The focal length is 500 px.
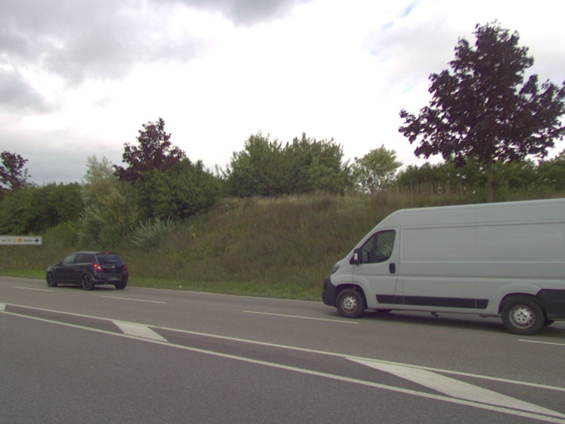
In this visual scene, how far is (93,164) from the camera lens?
32.7 m

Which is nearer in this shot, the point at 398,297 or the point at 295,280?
the point at 398,297

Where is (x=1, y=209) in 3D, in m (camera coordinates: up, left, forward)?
(0.24, 24.66, 41.88)

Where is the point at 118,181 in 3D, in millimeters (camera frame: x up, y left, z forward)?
(1896, 10595, 31530)

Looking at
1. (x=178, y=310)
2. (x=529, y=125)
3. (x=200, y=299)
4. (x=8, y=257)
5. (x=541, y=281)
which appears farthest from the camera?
(x=8, y=257)

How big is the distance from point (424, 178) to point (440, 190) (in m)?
1.77

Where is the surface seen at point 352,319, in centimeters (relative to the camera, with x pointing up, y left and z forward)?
(-232, -153, 1120)

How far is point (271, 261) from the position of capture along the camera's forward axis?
22.0 metres

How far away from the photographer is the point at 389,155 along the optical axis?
31907 millimetres

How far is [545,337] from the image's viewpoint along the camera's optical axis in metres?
9.15

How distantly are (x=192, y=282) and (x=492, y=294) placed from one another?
15.7 meters

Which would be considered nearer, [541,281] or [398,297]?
[541,281]

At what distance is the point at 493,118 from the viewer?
18234 millimetres

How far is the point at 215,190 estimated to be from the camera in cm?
3107

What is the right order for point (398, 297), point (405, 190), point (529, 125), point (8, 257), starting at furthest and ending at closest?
point (8, 257)
point (405, 190)
point (529, 125)
point (398, 297)

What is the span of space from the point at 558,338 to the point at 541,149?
530 inches

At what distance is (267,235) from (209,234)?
4153 mm

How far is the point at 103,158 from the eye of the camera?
33017 mm

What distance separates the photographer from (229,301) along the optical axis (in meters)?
15.4

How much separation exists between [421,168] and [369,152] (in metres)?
3.98

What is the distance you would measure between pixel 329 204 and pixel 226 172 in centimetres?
1451

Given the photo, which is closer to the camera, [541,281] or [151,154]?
[541,281]

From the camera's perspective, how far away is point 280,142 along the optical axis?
140 feet
